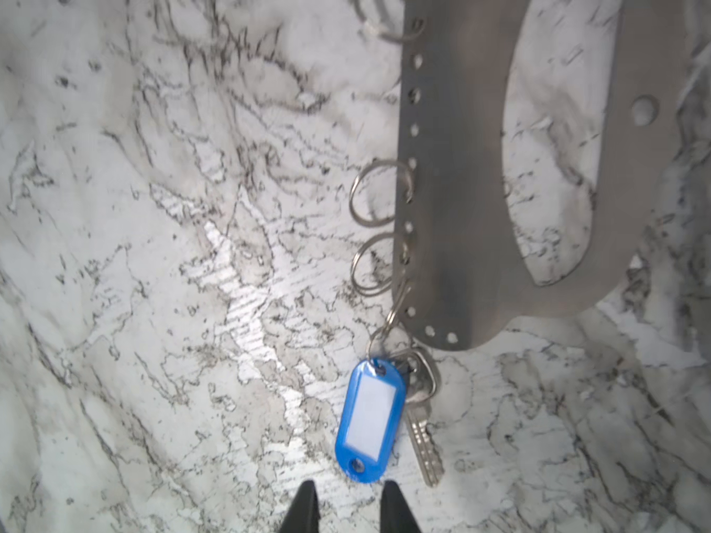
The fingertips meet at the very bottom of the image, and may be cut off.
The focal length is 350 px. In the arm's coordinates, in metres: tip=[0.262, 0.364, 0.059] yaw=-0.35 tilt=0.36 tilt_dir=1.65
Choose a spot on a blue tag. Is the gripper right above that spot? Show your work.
Blue tag: pixel (378, 389)
Going straight down, the gripper lands at: (363, 425)
Error right in the image ≈ 0.006 m
Error up in the image ≈ 0.014 m
Image right, in the arm's axes = (cos(yaw), sin(yaw)) = (cos(-0.35), sin(-0.35)) = (0.939, -0.343)
Image up, in the arm's axes = (-sin(yaw), cos(yaw)) = (0.343, 0.939)
Move = error right * image right + error up * image up = 0.006 * (0.939, -0.343) + 0.014 * (0.343, 0.939) = (0.010, 0.011) m
Target = tip + move = (0.262, 0.364) + (0.010, 0.011) = (0.272, 0.375) m
Distance to move = sqrt(0.010^2 + 0.011^2) = 0.015 m
Lined up (within 0.02 m)? 0.015 < 0.02, so yes
